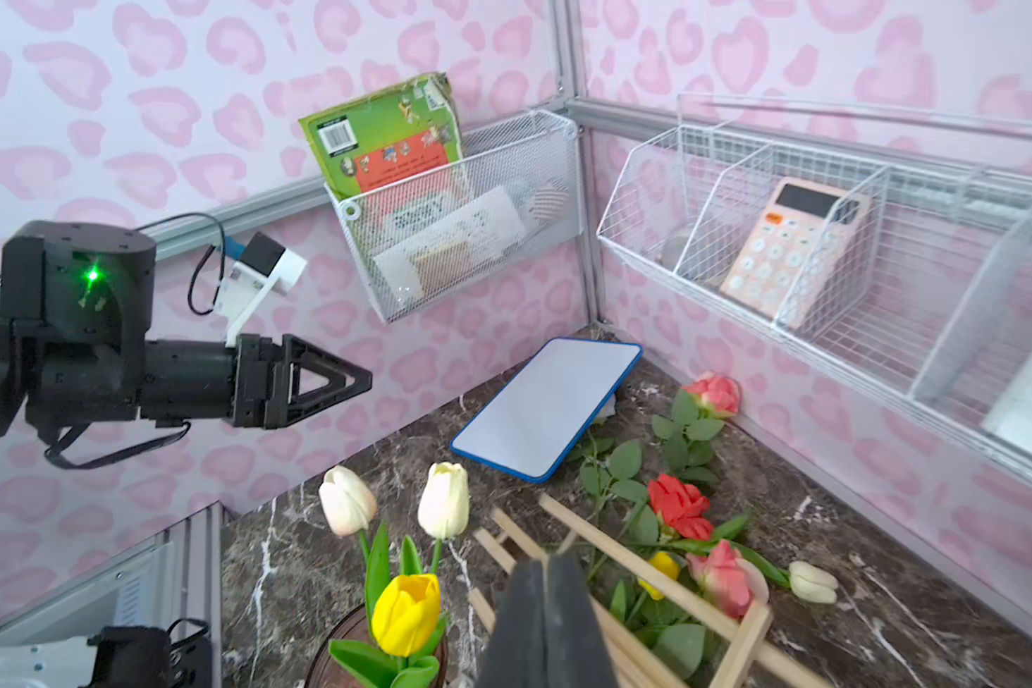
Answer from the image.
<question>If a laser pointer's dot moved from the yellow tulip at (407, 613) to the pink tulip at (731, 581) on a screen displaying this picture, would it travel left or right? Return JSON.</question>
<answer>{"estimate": "right"}</answer>
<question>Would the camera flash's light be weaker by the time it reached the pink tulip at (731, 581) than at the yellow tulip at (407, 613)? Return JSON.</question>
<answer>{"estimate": "yes"}</answer>
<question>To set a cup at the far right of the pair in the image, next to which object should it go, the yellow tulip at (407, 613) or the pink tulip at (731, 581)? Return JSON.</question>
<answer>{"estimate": "the pink tulip"}</answer>
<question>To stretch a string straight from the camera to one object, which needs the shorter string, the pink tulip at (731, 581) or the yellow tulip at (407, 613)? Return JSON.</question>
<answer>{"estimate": "the yellow tulip"}</answer>
